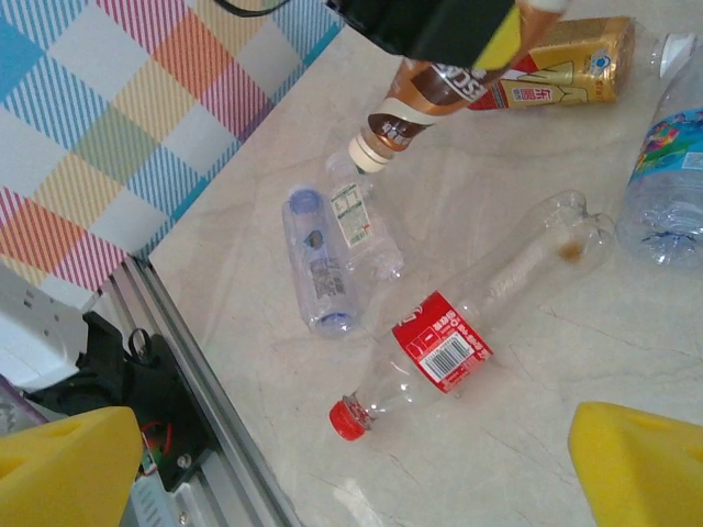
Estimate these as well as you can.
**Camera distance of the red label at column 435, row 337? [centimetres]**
Estimated at 29.4 cm.

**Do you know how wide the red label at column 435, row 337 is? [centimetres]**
5.7 cm or so.

